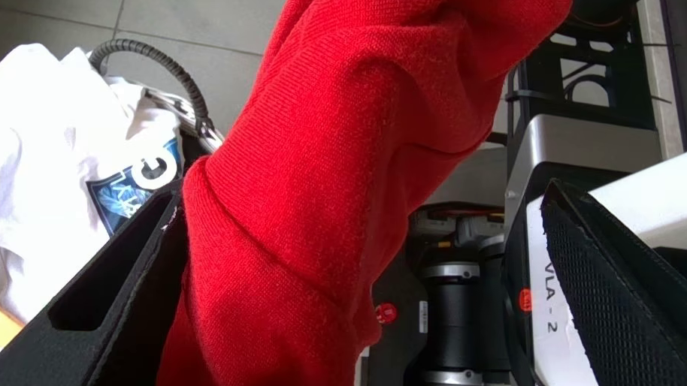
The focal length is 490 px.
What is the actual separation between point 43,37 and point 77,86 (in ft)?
1.73

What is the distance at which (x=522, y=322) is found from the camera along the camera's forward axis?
0.45 metres

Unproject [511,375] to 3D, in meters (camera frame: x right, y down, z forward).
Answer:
(0.161, 0.176, 0.465)

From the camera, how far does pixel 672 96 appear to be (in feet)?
3.75

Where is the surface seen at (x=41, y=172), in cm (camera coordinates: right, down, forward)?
(-30.8, -2.1, 48.5)

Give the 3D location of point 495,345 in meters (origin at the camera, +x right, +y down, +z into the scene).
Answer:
(0.202, 0.203, 0.646)

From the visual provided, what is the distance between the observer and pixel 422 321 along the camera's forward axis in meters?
0.64

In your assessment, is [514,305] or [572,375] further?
[514,305]

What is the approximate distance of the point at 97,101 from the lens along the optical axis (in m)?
0.50

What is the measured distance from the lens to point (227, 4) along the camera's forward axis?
3.319 feet

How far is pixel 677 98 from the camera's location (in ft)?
3.76

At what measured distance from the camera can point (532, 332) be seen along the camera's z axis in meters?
0.44

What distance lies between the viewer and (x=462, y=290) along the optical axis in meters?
0.69

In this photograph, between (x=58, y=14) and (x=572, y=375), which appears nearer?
(x=572, y=375)

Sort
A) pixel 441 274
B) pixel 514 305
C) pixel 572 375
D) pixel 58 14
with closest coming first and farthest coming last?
pixel 572 375 < pixel 514 305 < pixel 441 274 < pixel 58 14

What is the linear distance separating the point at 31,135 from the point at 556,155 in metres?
0.53

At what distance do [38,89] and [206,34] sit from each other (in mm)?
527

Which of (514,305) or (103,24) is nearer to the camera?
(514,305)

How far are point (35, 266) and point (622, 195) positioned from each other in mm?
533

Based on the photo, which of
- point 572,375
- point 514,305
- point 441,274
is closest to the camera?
point 572,375

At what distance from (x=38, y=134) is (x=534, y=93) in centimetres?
50.8

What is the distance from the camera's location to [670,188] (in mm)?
316

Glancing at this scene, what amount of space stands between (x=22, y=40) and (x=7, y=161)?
0.55m
